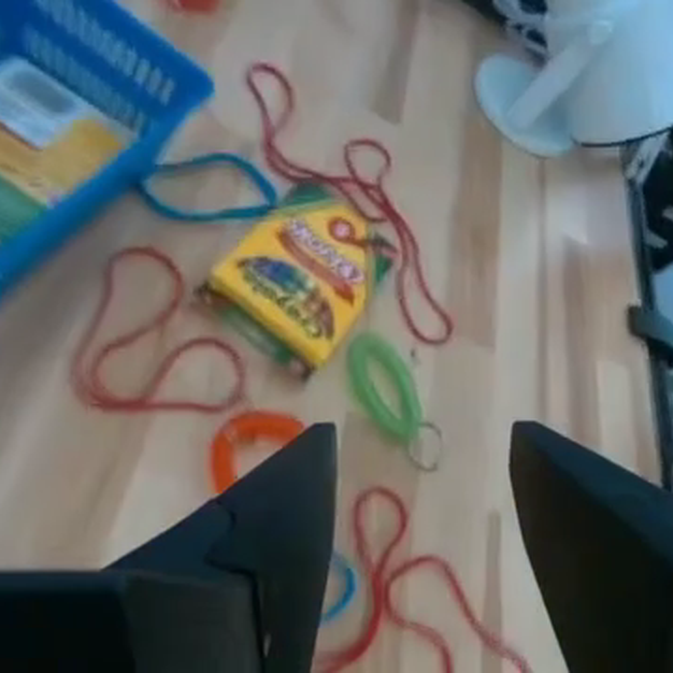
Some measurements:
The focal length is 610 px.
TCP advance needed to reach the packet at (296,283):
8.2 inches.
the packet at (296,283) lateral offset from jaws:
2.1 inches to the left.
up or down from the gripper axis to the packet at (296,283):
Down.
